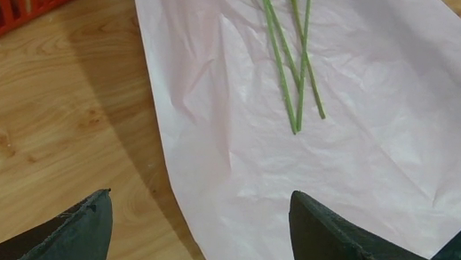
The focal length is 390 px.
Query: Which way to the paper at (x=433, y=122) from the tool tip, left or right?
Result: Right.
